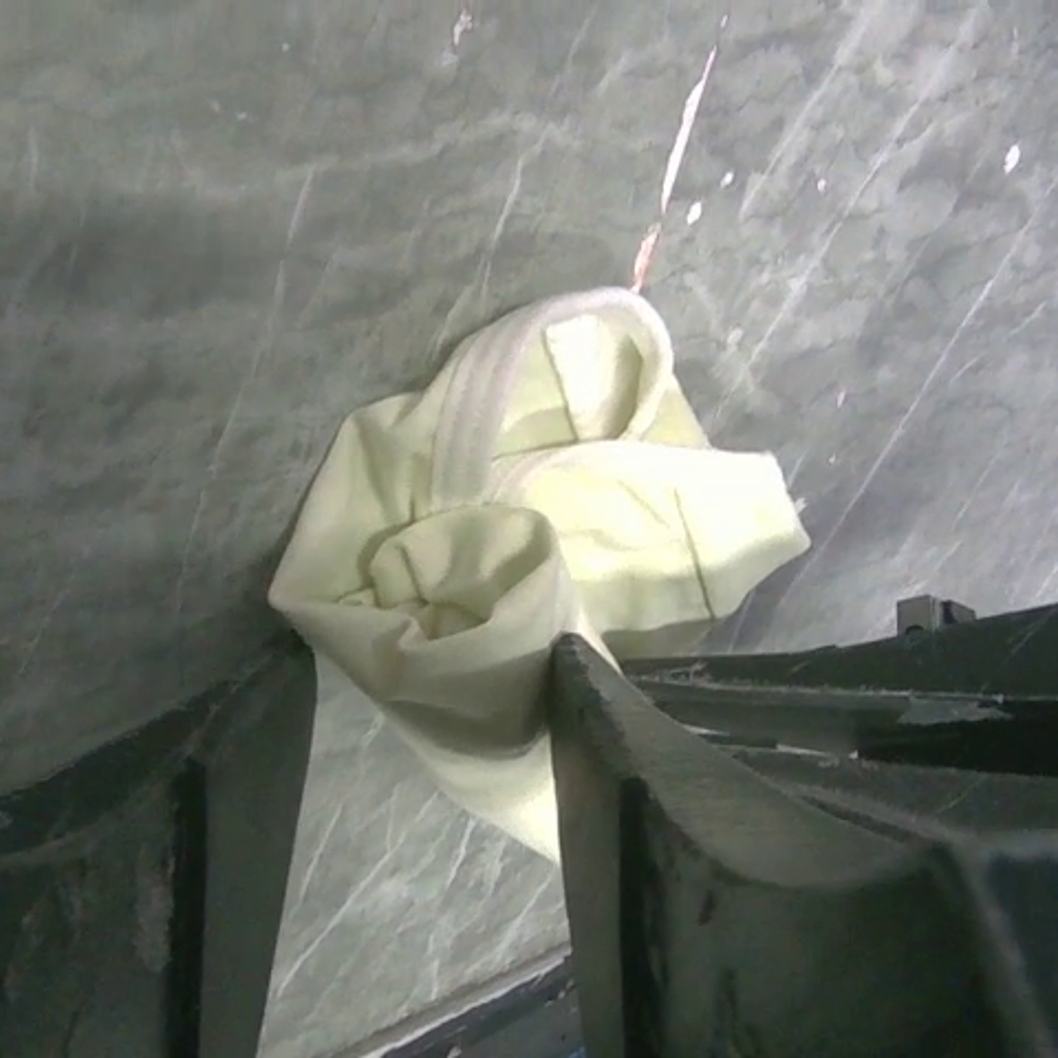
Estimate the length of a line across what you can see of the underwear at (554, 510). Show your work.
Real size ≈ 7.7 cm
Edge pixels: (388, 721), (673, 360)
Apparent size = √((673 − 388)² + (721 − 360)²) = 460 px
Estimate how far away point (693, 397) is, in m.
0.187
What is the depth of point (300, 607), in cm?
13.8
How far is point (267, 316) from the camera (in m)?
0.122
